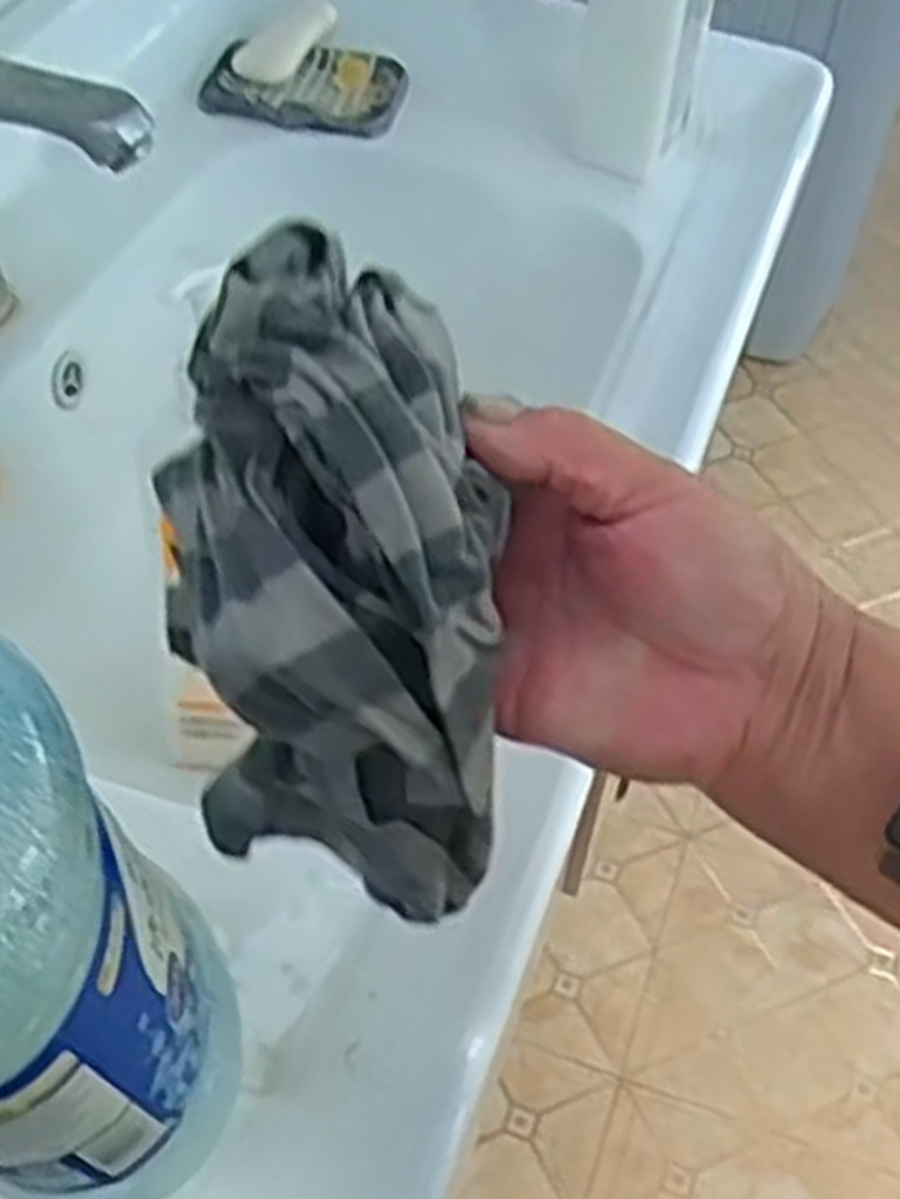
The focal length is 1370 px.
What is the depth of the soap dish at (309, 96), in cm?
84.2
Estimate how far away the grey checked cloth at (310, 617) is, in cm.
35.2
